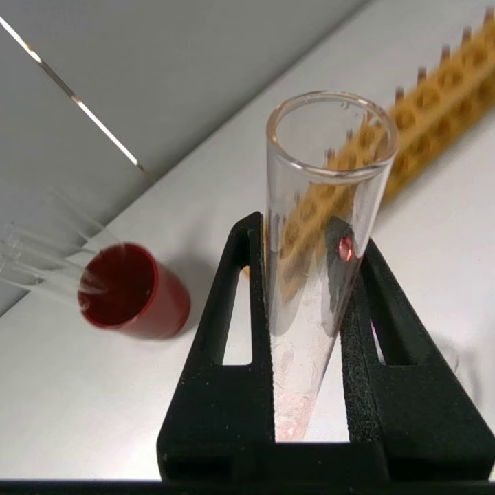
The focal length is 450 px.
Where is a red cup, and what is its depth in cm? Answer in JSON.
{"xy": [139, 317], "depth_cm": 38.3}
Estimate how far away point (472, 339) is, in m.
0.388
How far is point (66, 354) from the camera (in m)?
0.493
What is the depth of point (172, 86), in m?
0.473
